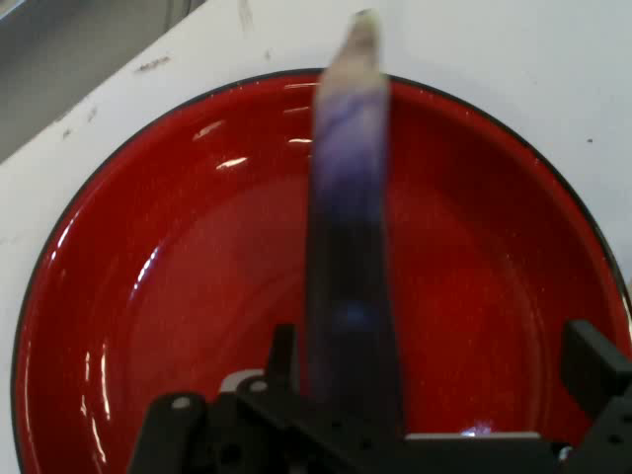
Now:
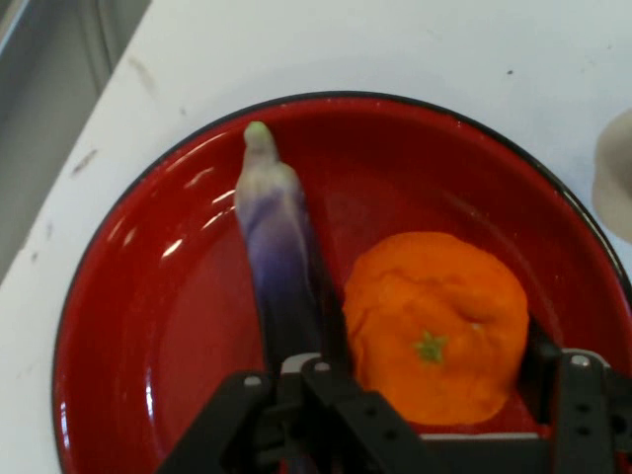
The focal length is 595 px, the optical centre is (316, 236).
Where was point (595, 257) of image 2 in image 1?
[621, 332]
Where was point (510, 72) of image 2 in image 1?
[589, 140]
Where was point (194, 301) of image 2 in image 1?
[208, 234]
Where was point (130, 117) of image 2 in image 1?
[215, 40]
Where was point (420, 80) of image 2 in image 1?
[504, 114]
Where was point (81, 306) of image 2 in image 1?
[104, 190]
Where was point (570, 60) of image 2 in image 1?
out of view
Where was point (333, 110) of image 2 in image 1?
[423, 102]
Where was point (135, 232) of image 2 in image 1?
[184, 143]
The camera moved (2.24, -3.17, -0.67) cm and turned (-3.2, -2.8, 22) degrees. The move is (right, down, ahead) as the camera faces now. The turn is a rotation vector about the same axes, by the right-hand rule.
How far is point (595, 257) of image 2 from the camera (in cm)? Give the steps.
Match in image 1: (621, 332)
Lens distortion: small
Corrected for the turn = (621, 332) rotated by (3.2, 2.8, -22) degrees = (665, 172)
Parallax in y = 172 - 257 = -85 px
Pixels from centre = 172 - 236 = -64 px
Depth = (focal length × move down - pixels from centre × move ahead) / parallax = (595 × (-3.17) - (-64) × (-0.67)) / (-85) = (-1886.15 - 42.88) / (-85) = -1929.03 / (-85) = 22.7 cm
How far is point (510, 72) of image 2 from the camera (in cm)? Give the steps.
Match in image 1: (589, 140)
Lens distortion: small
Corrected for the turn = (589, 140) rotated by (3.2, 2.8, -22) degrees = (564, -1)
Parallax in y = -1 - 72 = -73 px
Pixels from centre = -1 - 236 = -237 px
Depth = (focal length × move down - pixels from centre × move ahead) / parallax = (595 × (-3.17) - (-237) × (-0.67)) / (-73) = (-1886.15 - 158.79) / (-73) = -2044.94 / (-73) = 28.0 cm
